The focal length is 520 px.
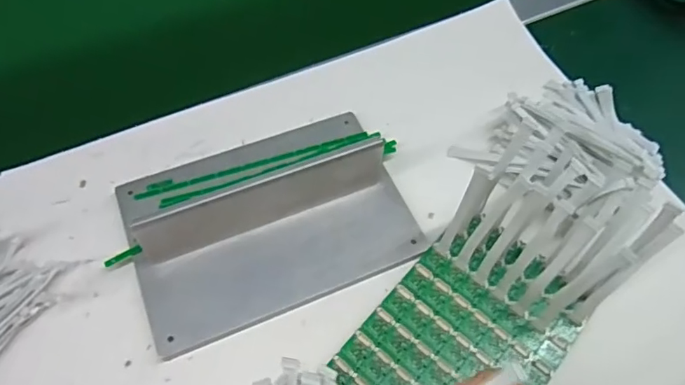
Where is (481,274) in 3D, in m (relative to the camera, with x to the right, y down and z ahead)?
(0.095, 0.056, 0.357)

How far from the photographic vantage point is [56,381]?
32.3 cm

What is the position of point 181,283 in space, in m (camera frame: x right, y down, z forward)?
(-0.108, 0.061, 0.350)

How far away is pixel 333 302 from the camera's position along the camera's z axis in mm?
366

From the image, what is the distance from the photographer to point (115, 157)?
415mm

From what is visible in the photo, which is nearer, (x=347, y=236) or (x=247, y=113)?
(x=347, y=236)

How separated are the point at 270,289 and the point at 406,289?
3.68 inches

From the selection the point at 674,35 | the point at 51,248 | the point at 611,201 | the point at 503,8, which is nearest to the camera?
the point at 611,201

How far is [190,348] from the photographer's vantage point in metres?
0.338

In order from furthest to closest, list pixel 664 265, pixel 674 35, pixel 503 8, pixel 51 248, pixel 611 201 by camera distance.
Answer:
1. pixel 674 35
2. pixel 503 8
3. pixel 664 265
4. pixel 51 248
5. pixel 611 201

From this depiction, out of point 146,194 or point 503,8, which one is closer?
point 146,194

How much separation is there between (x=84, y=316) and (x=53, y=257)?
0.169 ft

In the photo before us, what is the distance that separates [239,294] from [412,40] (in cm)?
28.2

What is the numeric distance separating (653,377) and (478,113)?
0.247 meters

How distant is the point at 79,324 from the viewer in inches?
13.52

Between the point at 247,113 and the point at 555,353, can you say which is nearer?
the point at 555,353

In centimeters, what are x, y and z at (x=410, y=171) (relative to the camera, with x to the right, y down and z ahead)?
(5.6, -1.8, 43.1)

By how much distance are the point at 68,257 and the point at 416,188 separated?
0.867ft

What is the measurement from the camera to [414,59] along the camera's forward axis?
1.555ft

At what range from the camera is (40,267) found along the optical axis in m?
0.357

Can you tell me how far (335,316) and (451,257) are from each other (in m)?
0.092

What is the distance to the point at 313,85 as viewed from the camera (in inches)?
18.03

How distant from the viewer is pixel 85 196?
0.397 meters
